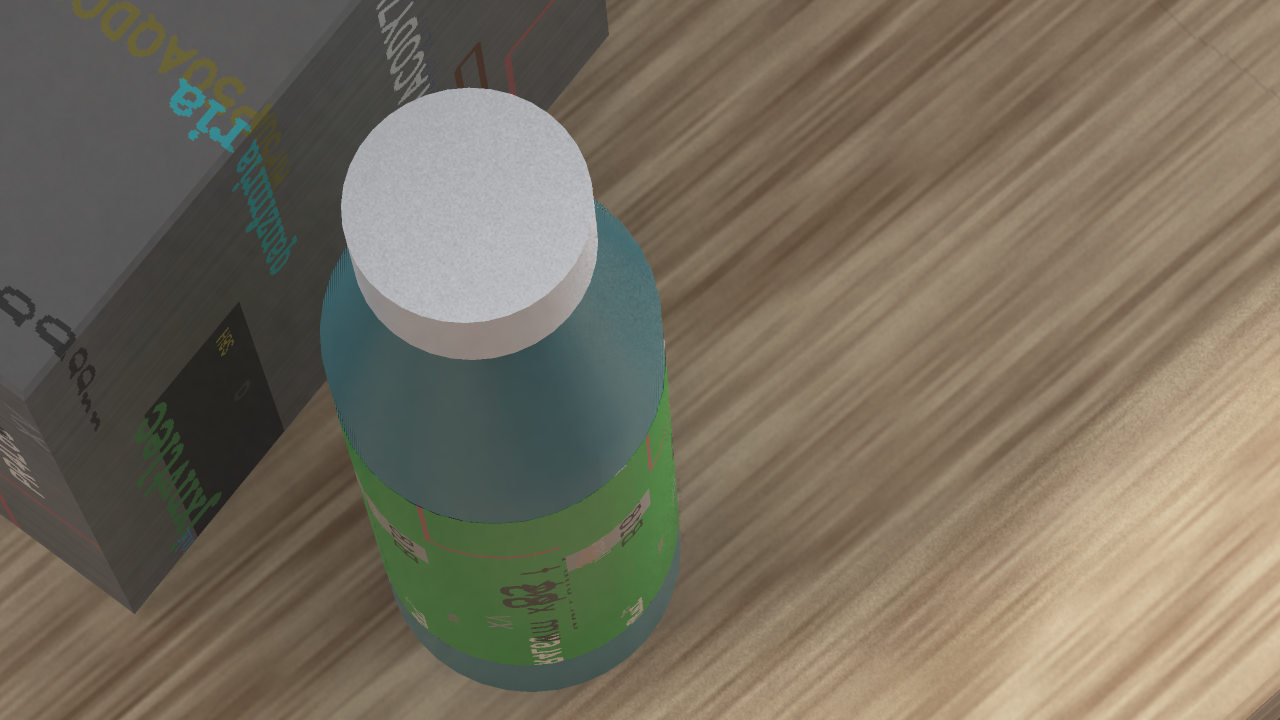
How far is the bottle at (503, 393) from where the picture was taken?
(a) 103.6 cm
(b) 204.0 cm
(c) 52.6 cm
c
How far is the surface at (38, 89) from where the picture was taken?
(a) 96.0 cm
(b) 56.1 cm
b
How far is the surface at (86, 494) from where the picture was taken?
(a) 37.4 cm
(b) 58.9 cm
b
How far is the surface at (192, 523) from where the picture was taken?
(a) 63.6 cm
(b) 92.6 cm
a
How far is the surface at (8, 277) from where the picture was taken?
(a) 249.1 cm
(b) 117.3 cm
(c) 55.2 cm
c
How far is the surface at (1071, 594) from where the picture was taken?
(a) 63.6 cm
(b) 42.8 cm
a
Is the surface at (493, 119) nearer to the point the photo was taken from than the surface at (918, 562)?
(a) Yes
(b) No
a
